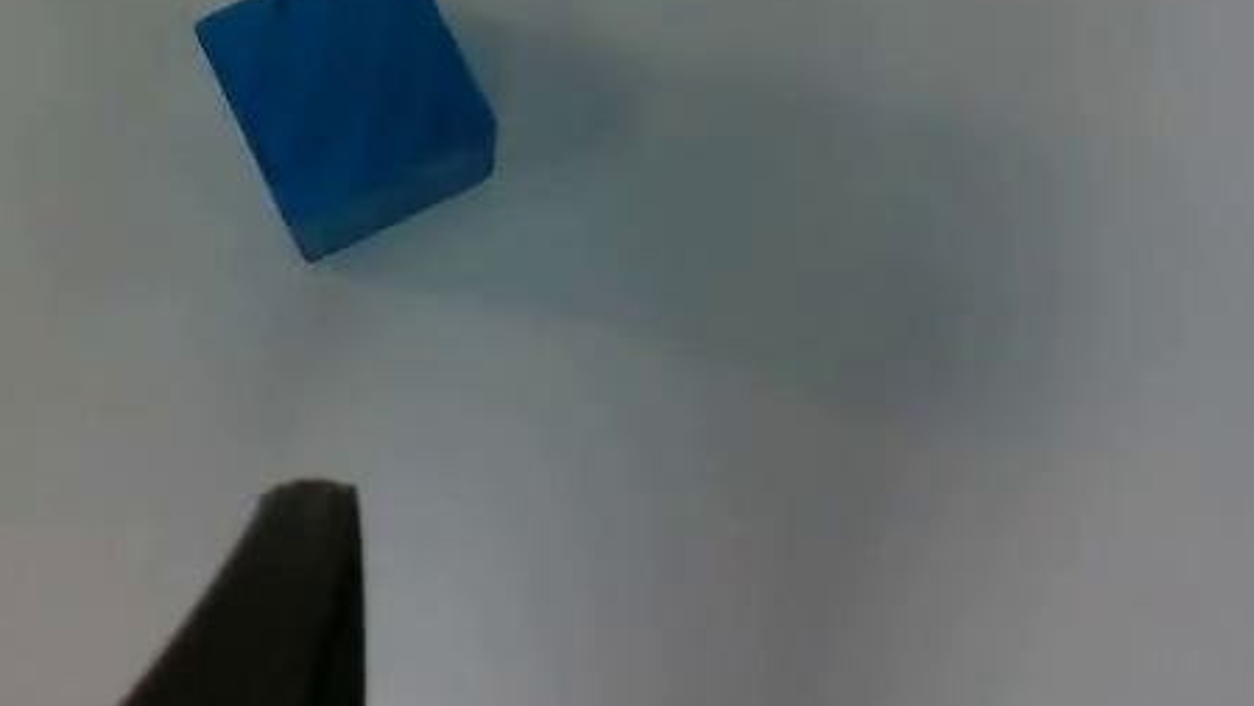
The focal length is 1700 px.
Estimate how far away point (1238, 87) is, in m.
0.40
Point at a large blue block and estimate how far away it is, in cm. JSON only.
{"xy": [356, 99], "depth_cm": 34.7}
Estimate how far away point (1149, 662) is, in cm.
36.1
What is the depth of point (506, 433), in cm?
37.6
